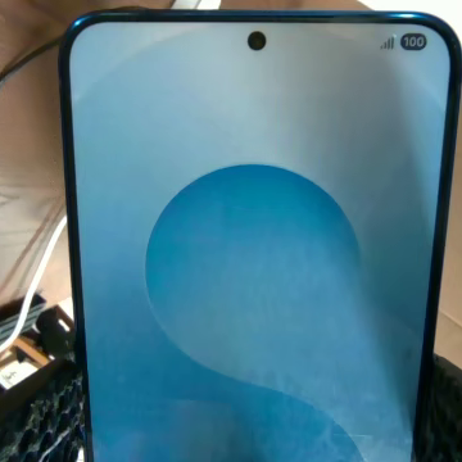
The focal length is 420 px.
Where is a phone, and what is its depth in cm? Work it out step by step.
Pixel: (261, 122)
Endpoints: (69, 236), (444, 236)
Span in pixels = 444 − 69 = 375 px
True span ≈ 7.3 cm
Distance = focal length × true span / span in pixels = 420 × 7.3 / 375 = 8.2 cm
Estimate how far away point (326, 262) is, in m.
0.082
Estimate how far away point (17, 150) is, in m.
0.417
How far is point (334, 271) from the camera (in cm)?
8.3
